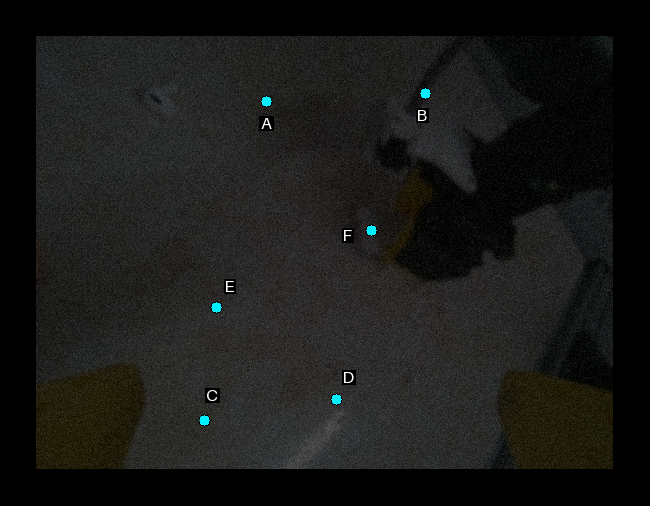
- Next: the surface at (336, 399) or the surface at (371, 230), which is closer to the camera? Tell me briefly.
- Closer: the surface at (336, 399)
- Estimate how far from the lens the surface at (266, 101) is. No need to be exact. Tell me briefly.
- 12 inches from the camera.
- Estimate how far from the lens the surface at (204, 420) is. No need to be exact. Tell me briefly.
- I'd estimate 8 inches.
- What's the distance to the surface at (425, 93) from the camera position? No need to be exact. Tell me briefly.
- Roughly 9 inches from the viewpoint.
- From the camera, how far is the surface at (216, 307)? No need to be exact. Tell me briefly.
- About 9 inches from the camera.
